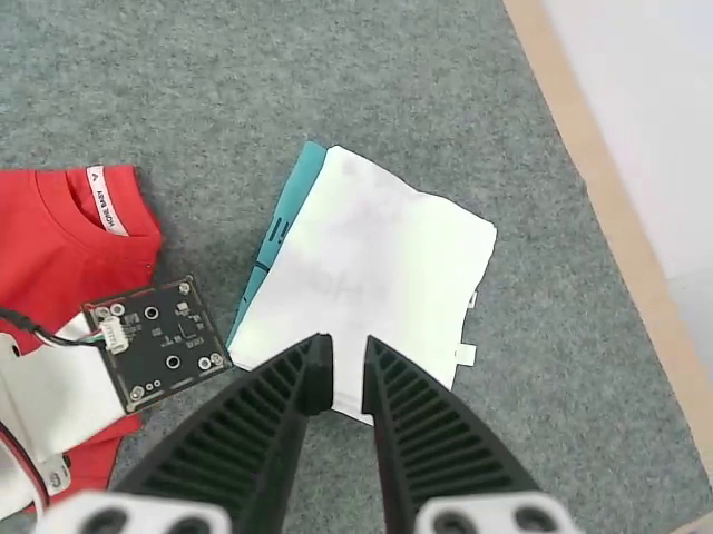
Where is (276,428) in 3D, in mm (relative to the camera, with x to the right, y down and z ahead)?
(-18, 32, 98)

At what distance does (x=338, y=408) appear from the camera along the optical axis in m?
0.307

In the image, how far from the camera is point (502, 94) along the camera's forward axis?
1.540ft

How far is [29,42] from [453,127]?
329mm

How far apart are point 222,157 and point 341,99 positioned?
113mm

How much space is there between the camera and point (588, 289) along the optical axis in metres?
0.429

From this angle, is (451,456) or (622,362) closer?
(451,456)

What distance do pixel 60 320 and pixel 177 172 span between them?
0.402 ft

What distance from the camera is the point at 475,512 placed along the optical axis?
7.6 cm

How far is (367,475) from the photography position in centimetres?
32.4

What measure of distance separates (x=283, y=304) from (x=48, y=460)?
0.157 metres

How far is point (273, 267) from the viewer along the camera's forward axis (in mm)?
316

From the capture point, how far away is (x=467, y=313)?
15.31 inches

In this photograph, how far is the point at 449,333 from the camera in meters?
0.327

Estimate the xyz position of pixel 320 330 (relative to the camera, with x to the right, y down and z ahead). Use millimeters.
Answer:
(-29, 40, 313)

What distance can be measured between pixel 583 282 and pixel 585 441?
0.130m

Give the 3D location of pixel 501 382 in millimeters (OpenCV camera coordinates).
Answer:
(102, 86, 379)

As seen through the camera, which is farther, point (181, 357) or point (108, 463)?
point (108, 463)

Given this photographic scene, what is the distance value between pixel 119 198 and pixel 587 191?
15.31 inches

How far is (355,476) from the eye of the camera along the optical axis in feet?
1.055

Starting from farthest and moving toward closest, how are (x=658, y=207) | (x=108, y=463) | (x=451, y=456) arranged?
(x=658, y=207)
(x=108, y=463)
(x=451, y=456)

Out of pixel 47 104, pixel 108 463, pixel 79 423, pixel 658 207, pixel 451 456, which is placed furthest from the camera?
pixel 658 207

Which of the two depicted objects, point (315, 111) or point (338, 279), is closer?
point (338, 279)
